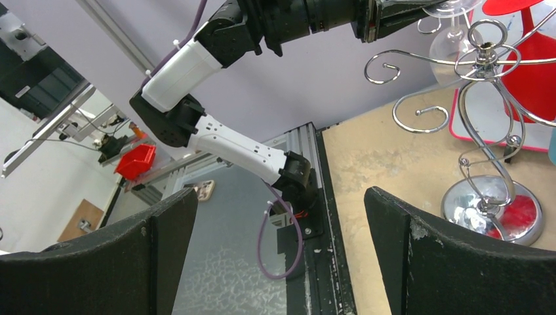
Please tell me the depth of point 337,248 as seen from the camera.
(A) 0.886 m
(B) 0.590 m
B
Which is at a greater distance from the camera, point 64,172 or point 474,162?
(A) point 474,162
(B) point 64,172
B
How far back from the lens is point 114,154?
(A) 3.006 m
(B) 1.554 m
(C) 0.415 m
(D) 0.803 m
B
what depth is point 389,170 at
(A) 0.653 m
(B) 1.208 m
A
What's the as-the-crow-flies distance from point 474,162 to point 337,248?
(A) 0.324 m
(B) 0.069 m
(C) 0.150 m
(D) 0.703 m
A
